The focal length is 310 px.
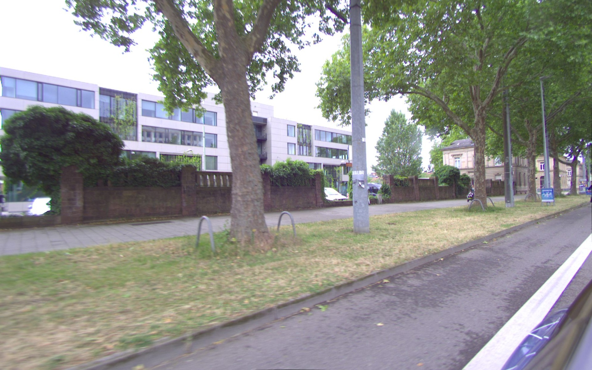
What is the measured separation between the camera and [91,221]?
12404 millimetres

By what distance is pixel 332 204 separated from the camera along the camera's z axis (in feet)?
72.1

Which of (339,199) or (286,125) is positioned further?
(286,125)

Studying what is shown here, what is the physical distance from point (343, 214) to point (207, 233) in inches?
328

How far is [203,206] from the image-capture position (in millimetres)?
15665

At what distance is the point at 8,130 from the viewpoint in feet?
37.0

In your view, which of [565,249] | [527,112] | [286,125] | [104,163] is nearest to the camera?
[565,249]

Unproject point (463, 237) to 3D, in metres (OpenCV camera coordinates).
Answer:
(4.24, 1.34, 7.55)

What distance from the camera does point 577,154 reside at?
135ft

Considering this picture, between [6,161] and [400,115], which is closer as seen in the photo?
[6,161]

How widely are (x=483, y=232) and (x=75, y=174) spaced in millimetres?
14421

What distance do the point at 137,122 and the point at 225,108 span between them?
44853mm

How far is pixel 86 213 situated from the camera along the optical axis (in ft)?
40.7

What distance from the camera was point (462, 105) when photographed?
23.1 meters

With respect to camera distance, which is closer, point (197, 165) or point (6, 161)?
point (6, 161)

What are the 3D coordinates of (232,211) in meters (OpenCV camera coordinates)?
(-1.33, 0.66, 6.88)

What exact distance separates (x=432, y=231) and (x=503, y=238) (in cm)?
174

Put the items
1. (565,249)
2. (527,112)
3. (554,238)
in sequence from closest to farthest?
(565,249) < (554,238) < (527,112)

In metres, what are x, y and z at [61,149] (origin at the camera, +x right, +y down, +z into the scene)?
(-8.86, -1.18, 11.78)

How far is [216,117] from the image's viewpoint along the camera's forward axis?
54.1 metres

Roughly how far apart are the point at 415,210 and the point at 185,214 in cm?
1261

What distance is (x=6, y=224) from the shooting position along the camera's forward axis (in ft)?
35.3

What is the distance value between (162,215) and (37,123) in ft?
19.5
